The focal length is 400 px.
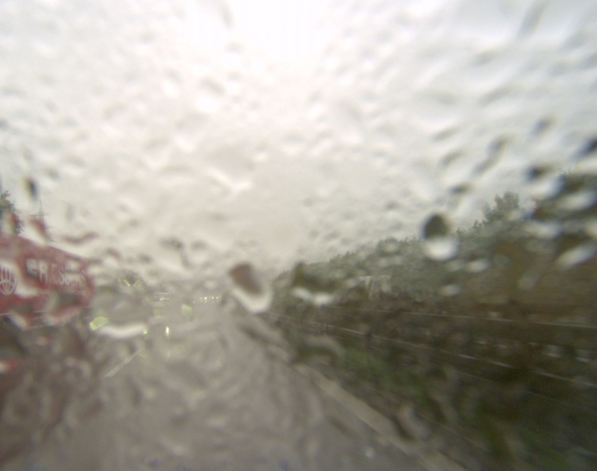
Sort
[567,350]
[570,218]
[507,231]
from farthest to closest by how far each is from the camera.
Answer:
[507,231] → [570,218] → [567,350]

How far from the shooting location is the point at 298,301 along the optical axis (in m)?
13.8

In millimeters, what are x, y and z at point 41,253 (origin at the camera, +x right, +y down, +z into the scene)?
(-10584, 593, 14415)

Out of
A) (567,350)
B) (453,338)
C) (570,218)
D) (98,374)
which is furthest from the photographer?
(570,218)

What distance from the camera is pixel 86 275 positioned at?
20180 mm

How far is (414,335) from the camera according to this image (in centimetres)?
639

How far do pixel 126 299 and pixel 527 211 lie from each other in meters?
42.2

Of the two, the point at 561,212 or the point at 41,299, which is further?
the point at 561,212

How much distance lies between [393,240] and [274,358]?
74031 millimetres

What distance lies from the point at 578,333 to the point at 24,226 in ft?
143

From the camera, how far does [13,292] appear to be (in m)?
11.8

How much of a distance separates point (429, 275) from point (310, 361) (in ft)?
160

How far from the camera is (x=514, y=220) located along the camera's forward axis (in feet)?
158

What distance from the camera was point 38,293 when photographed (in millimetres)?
13785

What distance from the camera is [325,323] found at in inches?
481

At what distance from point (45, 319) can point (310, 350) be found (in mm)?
11907

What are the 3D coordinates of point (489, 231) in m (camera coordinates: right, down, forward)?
(20.42, 0.24, 52.62)

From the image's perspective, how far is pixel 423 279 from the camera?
181ft

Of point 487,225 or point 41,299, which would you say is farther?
point 487,225

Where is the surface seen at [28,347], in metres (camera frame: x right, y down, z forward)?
(-9.18, 3.69, 11.36)

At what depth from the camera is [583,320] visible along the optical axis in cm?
496

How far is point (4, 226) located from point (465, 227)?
192 ft

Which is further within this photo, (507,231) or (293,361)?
(507,231)
